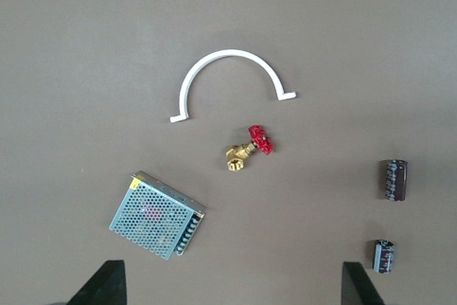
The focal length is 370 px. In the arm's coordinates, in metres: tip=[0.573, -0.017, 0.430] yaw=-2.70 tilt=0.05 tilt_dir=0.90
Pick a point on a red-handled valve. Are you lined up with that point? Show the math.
Red-handled valve: pixel (248, 150)
Going straight down, the gripper lands at: (263, 151)
Gap right in the image ≈ -0.023 m
Gap up in the image ≈ 0.005 m
Image right, in the arm's axes = (cos(yaw), sin(yaw)) = (cos(-2.70), sin(-2.70)) = (-0.904, -0.427)
Image up, in the arm's axes = (-sin(yaw), cos(yaw)) = (0.427, -0.904)
Move = gap right × image right + gap up × image up = -0.023 × (-0.904, -0.427) + 0.005 × (0.427, -0.904) = (0.023, 0.005) m
Target = tip + move = (0.573, -0.017) + (0.023, 0.005) = (0.596, -0.012) m
Length of the move = √(0.023² + 0.005²) = 0.024 m
Lined up (within 0.02 m)? 0.024 ≥ 0.02, so no
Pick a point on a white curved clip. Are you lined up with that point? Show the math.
White curved clip: pixel (228, 54)
Going straight down, the gripper lands at: (263, 151)
Gap right in the image ≈ -0.050 m
Gap up in the image ≈ 0.153 m
Image right, in the arm's axes = (cos(yaw), sin(yaw)) = (cos(-2.70), sin(-2.70)) = (-0.904, -0.427)
Image up, in the arm's axes = (-sin(yaw), cos(yaw)) = (0.427, -0.904)
Move = gap right × image right + gap up × image up = -0.050 × (-0.904, -0.427) + 0.153 × (0.427, -0.904) = (0.111, -0.117) m
Target = tip + move = (0.573, -0.017) + (0.111, -0.117) = (0.684, -0.134) m
Length of the move = √(0.111² + (-0.117)²) = 0.161 m
Lined up (within 0.02 m)? 0.161 ≥ 0.02, so no
